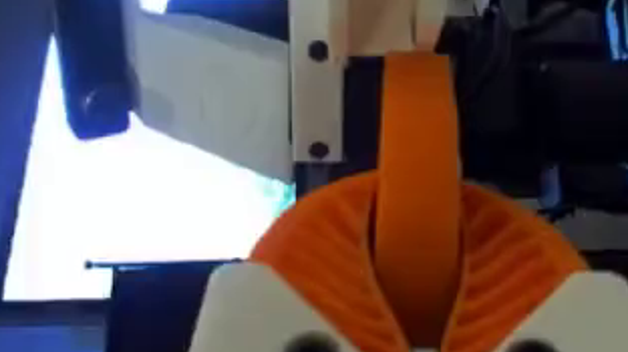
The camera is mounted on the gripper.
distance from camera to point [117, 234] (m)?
Roughly 2.460 meters.
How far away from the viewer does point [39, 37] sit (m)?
The camera is 2.696 meters from point [39, 37].
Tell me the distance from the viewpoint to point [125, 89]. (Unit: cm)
Around 34.4 centimeters.
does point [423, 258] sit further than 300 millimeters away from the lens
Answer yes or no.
no
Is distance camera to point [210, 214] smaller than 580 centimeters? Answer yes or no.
yes
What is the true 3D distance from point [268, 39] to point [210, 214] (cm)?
Estimated: 221.0 centimeters.
